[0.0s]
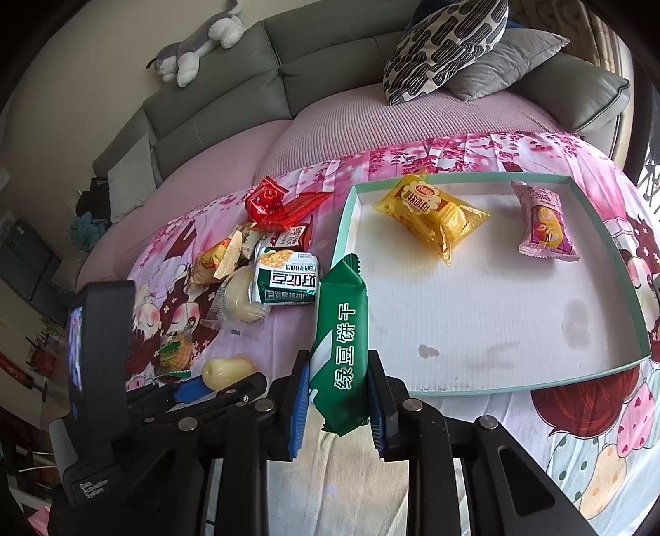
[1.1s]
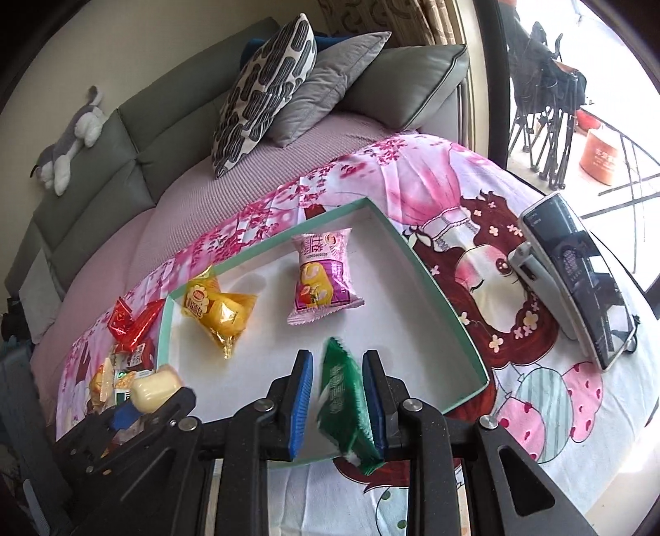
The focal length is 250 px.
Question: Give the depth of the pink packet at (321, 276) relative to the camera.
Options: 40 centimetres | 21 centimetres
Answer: 21 centimetres

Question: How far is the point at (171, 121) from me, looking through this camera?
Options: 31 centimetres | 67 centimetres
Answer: 67 centimetres

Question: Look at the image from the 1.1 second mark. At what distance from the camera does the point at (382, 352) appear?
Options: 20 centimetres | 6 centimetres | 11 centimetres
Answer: 20 centimetres

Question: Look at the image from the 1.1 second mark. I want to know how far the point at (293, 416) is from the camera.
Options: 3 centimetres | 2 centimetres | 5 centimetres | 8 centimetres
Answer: 8 centimetres

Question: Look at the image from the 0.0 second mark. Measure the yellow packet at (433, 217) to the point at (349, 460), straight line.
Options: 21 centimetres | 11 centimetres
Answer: 21 centimetres

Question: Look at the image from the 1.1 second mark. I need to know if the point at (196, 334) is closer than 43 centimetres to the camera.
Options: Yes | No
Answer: Yes

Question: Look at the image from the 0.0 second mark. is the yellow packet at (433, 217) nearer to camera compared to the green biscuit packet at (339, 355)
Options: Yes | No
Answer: No

